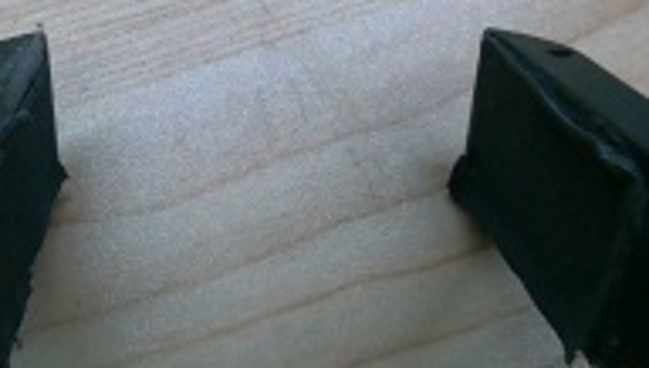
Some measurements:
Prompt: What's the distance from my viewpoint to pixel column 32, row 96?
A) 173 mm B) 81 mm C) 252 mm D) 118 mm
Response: B)

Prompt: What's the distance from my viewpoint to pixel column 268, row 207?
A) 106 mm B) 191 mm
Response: A)

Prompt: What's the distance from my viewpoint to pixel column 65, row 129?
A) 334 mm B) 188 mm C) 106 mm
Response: C)

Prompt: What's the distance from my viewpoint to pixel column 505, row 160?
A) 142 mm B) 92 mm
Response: B)

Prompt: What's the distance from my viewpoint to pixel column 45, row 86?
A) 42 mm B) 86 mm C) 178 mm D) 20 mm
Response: B)

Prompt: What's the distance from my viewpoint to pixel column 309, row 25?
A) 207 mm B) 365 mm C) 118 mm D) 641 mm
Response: C)

